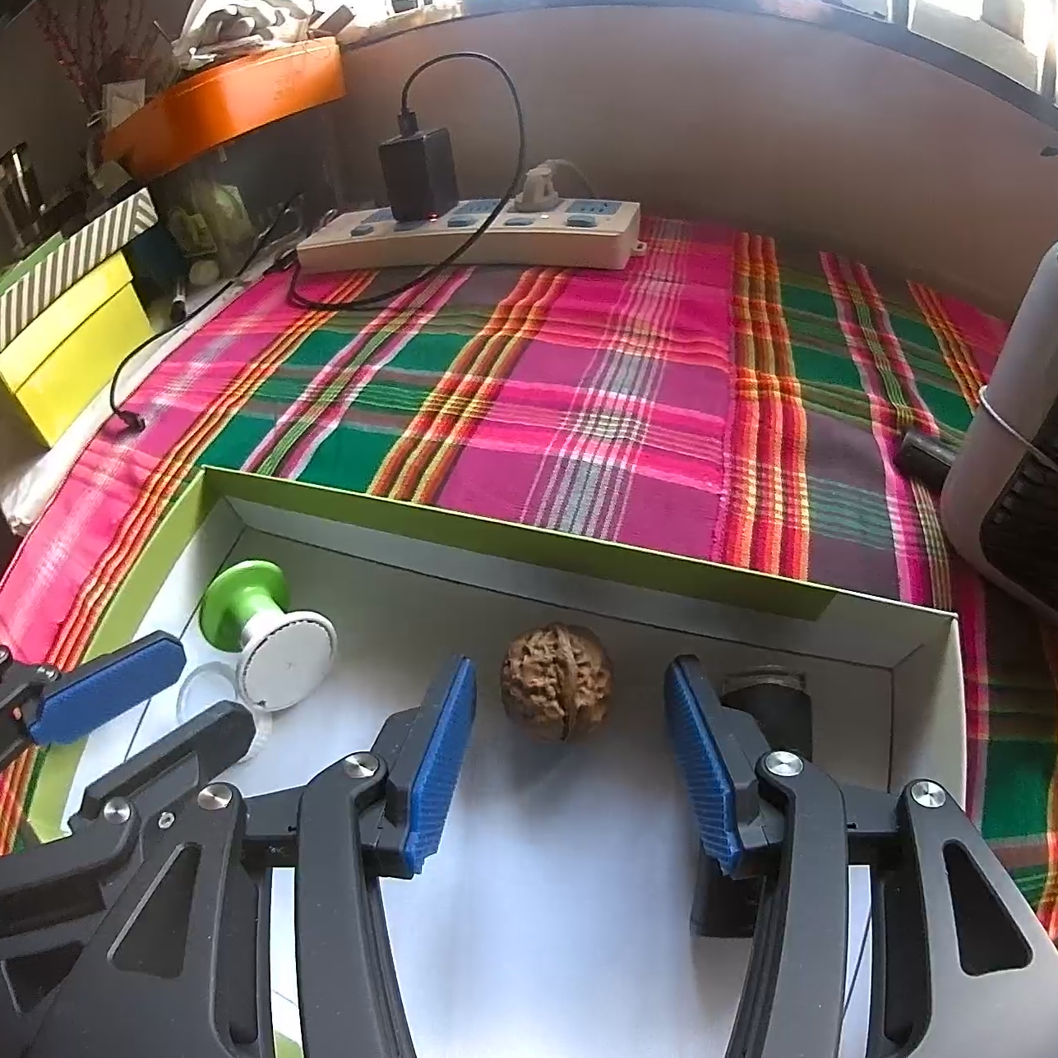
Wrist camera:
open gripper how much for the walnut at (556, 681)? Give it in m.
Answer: 0.027 metres
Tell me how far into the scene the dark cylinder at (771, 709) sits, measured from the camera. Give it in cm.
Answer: 10.6 centimetres
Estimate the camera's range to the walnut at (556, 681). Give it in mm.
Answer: 113 millimetres
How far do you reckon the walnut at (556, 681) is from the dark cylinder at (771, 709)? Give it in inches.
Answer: 2.0 inches
